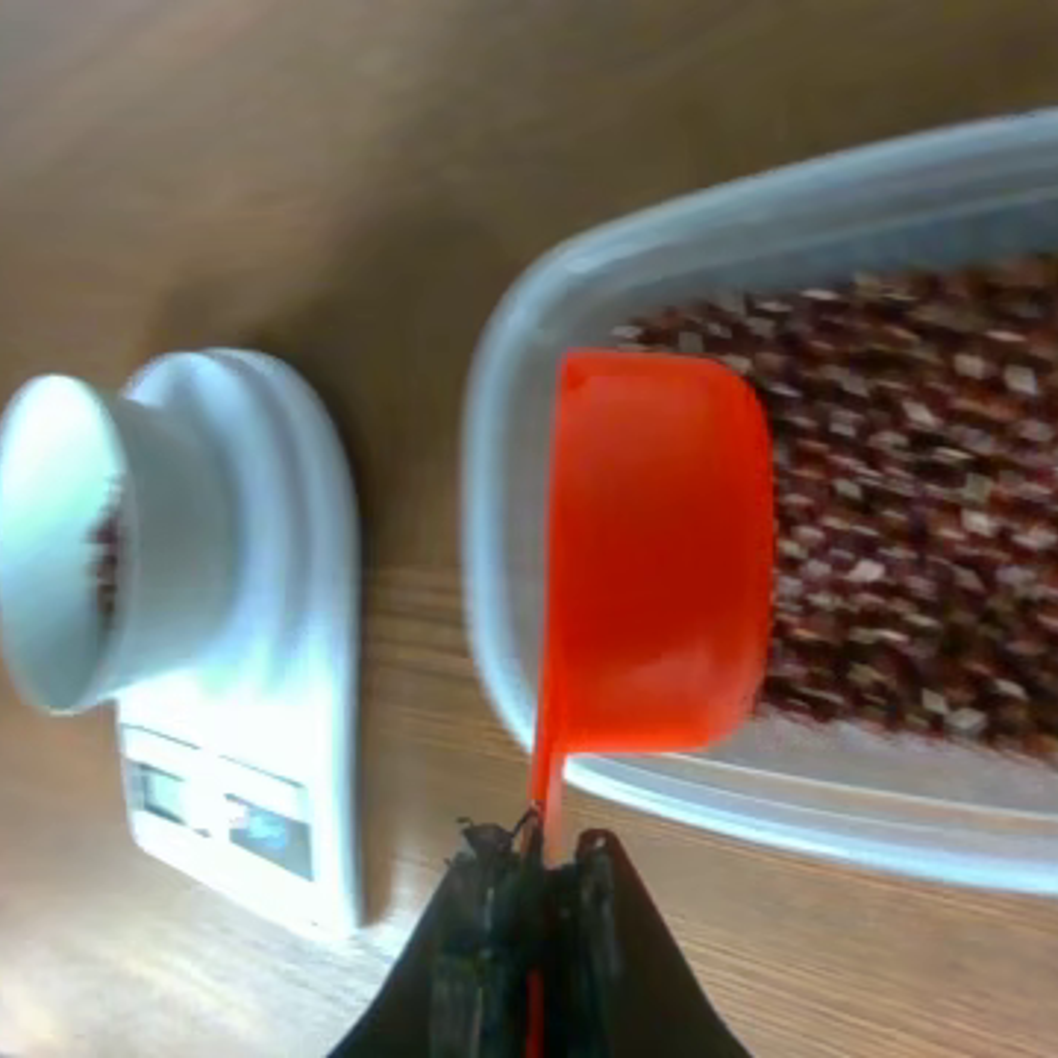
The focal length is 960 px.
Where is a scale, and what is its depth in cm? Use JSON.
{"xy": [236, 730], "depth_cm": 37.7}
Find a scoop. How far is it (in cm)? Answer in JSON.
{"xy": [662, 480], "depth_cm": 11.6}
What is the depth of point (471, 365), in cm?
32.5
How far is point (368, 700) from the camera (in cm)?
35.9
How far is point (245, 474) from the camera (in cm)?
33.8
